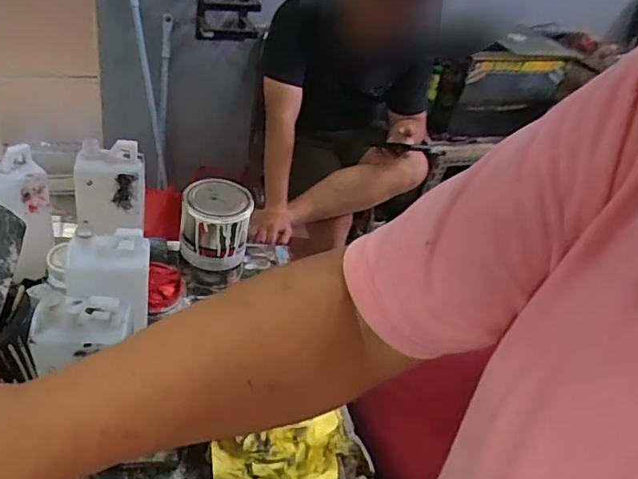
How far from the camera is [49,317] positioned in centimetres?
48.9

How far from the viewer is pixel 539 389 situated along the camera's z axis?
0.282m

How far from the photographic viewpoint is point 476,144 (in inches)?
88.27

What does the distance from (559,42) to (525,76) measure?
1.109 feet

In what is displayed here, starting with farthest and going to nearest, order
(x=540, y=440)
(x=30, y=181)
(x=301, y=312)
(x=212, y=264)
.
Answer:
(x=212, y=264)
(x=30, y=181)
(x=301, y=312)
(x=540, y=440)

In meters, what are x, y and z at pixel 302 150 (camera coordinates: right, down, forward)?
(-0.056, -0.272, 1.640)

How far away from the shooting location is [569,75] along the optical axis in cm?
222.5

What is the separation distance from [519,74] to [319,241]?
112.0cm

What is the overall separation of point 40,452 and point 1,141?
8.045 ft

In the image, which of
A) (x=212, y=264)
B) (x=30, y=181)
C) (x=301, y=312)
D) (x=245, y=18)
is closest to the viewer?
(x=301, y=312)

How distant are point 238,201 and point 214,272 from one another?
0.129 meters

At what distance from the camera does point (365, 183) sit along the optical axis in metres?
1.644

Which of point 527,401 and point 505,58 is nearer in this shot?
point 527,401

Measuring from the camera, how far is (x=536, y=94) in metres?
2.311

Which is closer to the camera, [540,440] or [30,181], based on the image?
[540,440]

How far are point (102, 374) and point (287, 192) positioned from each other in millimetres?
1319

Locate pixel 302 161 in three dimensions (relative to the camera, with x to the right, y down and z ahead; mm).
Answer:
(-58, -236, 1626)

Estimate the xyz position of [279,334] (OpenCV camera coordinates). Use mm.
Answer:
(-24, 54, 307)

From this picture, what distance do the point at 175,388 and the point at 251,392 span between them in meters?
0.049

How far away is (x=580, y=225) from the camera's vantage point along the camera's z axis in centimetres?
27.5

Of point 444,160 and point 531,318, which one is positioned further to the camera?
point 444,160

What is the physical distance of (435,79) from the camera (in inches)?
82.84

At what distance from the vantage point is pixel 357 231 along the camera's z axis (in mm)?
2392
